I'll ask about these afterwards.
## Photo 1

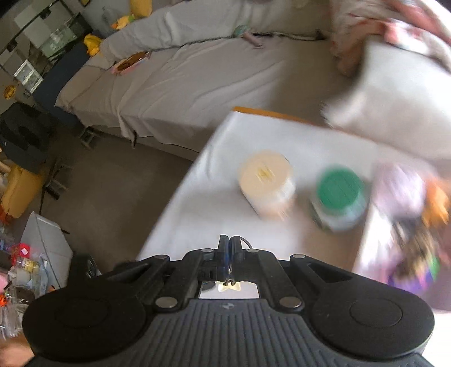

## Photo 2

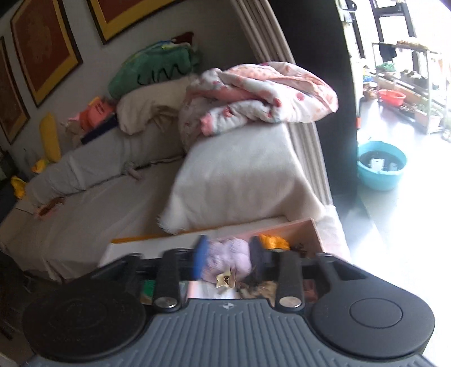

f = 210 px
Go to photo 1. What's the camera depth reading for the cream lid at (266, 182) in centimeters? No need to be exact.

27 centimetres

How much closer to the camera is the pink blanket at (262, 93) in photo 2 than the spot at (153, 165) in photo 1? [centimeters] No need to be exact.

84 centimetres

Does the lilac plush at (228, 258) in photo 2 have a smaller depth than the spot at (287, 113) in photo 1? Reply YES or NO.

YES

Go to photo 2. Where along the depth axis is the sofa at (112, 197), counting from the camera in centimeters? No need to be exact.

91 centimetres

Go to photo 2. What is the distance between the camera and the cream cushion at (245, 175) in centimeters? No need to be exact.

36 centimetres

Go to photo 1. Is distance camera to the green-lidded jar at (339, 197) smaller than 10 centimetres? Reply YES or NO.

NO

